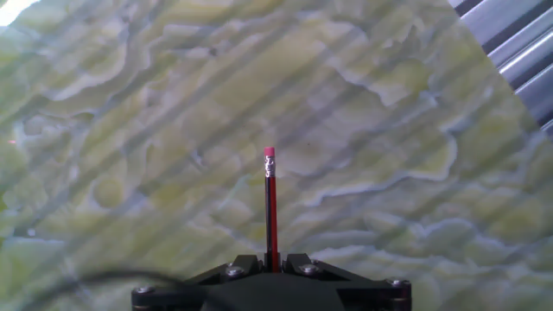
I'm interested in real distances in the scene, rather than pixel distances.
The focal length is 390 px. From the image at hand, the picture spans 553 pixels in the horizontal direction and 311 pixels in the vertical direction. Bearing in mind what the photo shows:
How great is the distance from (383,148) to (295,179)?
0.080 meters

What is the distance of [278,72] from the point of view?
1.115 ft

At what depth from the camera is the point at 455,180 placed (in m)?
0.337

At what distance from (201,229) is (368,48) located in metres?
0.214

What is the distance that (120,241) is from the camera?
34.7cm

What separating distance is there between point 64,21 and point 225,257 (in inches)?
9.89

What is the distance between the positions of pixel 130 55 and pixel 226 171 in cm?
13.2

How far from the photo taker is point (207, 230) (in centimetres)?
34.5

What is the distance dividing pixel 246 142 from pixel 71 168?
157mm

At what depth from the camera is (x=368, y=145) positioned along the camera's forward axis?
0.339m

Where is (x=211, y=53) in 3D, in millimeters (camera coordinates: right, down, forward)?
(-59, -86, 341)

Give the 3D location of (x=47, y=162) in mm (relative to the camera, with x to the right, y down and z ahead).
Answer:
(-205, 10, 348)

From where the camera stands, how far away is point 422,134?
33.7 cm

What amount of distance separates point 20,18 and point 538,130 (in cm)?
46.0

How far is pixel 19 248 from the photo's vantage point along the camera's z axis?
35.0 cm

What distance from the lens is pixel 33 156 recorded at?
348 millimetres

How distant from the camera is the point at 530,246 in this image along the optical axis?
0.336 metres

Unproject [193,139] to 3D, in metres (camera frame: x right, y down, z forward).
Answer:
(-0.076, -0.011, 0.343)
